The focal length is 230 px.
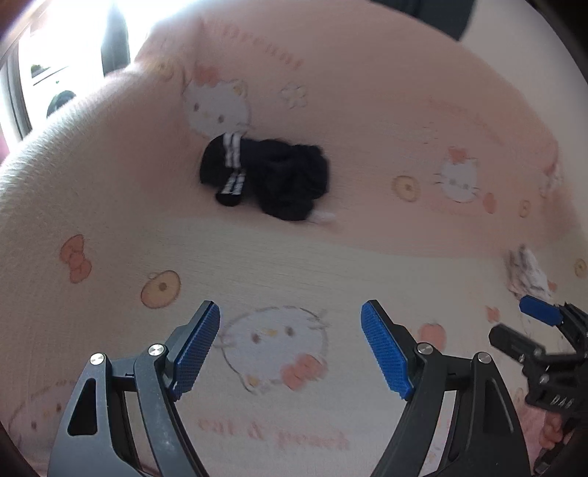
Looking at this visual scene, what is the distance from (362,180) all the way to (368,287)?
0.22 m

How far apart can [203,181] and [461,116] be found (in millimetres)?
604

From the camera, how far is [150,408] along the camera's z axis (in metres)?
0.04

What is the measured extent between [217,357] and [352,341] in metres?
0.17

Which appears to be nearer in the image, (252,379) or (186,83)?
(252,379)

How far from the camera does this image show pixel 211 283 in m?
0.28

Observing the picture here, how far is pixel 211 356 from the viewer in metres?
0.23

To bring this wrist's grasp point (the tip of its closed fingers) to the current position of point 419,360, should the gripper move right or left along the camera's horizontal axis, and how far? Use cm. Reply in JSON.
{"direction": "right", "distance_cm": 4.8}

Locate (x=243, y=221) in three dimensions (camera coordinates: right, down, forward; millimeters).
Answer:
(-78, -37, 354)

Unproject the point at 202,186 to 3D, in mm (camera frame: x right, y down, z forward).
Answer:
(-161, -106, 378)

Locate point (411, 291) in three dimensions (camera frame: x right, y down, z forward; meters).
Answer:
(0.183, 0.073, 0.309)

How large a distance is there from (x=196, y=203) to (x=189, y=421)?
0.33 m

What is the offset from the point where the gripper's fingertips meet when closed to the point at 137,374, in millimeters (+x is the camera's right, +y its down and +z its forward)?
(-53, 10, -75)

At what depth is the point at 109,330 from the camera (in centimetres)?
21.1

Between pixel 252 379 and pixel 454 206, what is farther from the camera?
pixel 454 206

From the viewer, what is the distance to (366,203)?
0.40 metres

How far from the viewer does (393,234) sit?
1.220 feet

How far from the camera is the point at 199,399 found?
0.634 feet

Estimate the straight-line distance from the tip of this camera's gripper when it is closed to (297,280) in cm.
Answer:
17.4

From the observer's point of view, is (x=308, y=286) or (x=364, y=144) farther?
(x=364, y=144)

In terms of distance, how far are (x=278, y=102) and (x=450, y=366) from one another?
450 mm

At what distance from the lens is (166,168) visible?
1.135 ft

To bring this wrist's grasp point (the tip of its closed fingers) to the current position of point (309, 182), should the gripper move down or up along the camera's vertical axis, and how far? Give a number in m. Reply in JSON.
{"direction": "up", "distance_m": 0.145}

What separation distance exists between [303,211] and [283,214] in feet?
0.11

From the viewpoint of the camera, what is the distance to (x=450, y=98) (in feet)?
1.13
